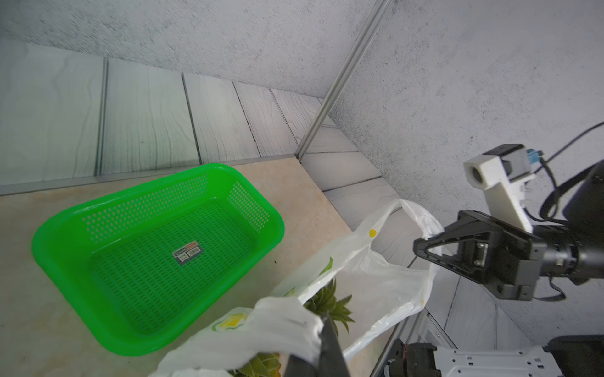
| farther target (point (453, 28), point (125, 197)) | point (453, 28) |
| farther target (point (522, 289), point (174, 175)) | point (174, 175) |
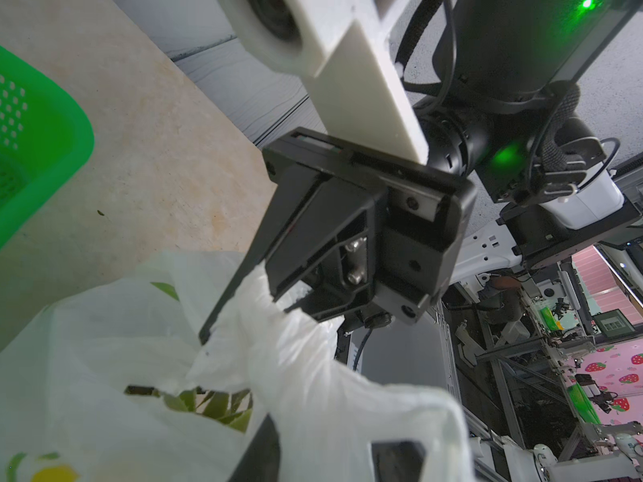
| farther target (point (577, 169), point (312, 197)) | point (577, 169) |
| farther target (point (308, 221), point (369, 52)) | point (308, 221) |
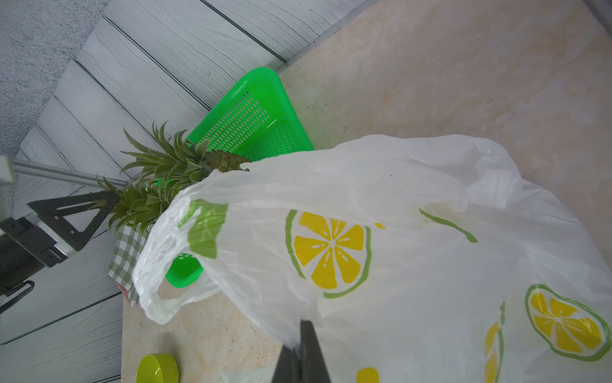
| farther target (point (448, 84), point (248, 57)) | point (248, 57) |
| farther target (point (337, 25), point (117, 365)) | point (117, 365) |
